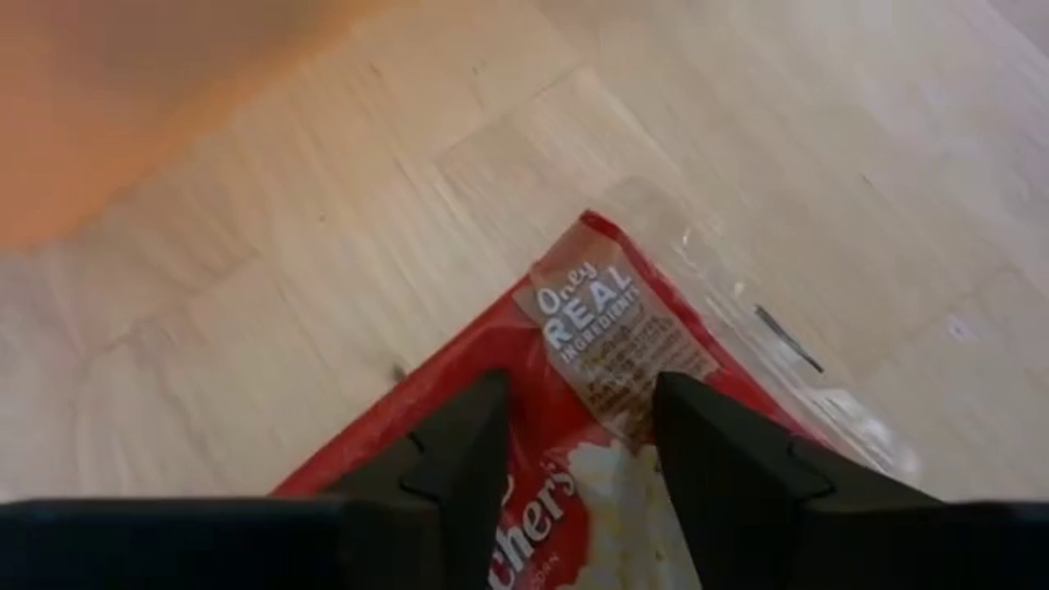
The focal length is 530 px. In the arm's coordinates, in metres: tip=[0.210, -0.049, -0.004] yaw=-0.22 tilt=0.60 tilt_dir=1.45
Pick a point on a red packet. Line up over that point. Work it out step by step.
Red packet: pixel (617, 364)
Spot straight below the gripper: (579, 387)
Error right in the image: about 0.008 m
Error up in the image: about 0.005 m
Image right, in the arm's axes = (cos(yaw), sin(yaw)) = (cos(-0.22), sin(-0.22)) = (0.976, -0.218)
Image up, in the arm's axes = (-sin(yaw), cos(yaw)) = (0.218, 0.976)
Move = error right * image right + error up * image up = 0.008 * (0.976, -0.218) + 0.005 * (0.218, 0.976) = (0.009, 0.003) m
Target = tip + move = (0.210, -0.049) + (0.009, 0.003) = (0.219, -0.046) m
Distance to move = sqrt(0.009^2 + 0.003^2) = 0.009 m
Lined up already (within 0.02 m)? 0.009 < 0.02, so yes
